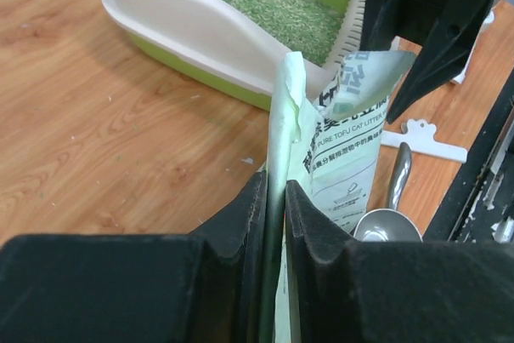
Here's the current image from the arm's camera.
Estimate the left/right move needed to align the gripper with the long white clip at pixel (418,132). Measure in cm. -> 19 centimetres right
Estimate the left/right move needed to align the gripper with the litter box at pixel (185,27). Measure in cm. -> 10 centimetres left
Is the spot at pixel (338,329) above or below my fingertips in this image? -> below
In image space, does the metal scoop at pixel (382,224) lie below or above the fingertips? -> below
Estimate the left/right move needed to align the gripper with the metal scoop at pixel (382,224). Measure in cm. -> 12 centimetres right
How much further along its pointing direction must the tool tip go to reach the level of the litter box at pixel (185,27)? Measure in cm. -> 23 centimetres
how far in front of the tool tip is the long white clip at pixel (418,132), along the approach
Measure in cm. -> 23 centimetres
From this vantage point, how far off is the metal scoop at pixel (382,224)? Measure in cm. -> 38 centimetres
